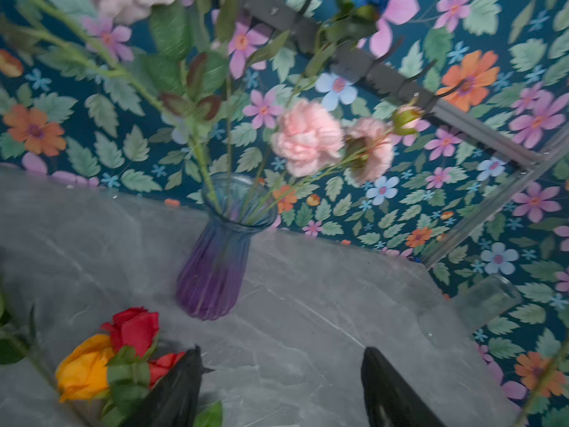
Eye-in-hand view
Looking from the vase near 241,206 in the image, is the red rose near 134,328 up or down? Down.
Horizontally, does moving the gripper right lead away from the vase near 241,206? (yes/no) Yes.
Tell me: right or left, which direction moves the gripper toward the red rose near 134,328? Left.
